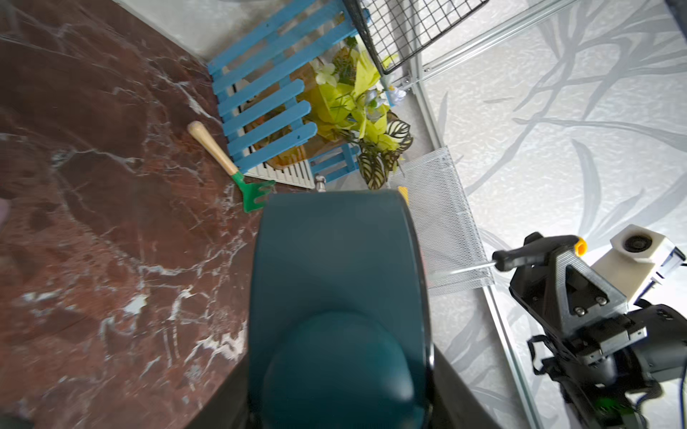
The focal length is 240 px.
Between pixel (165, 319) and the alarm at (335, 281), the one that comes first in depth is the alarm at (335, 281).
Comparing how far pixel (407, 384) and the screwdriver at (535, 252) are from the camera, the nearer is pixel (407, 384).
The 3D distance between the alarm at (335, 281) and pixel (446, 408) comes to 4cm.
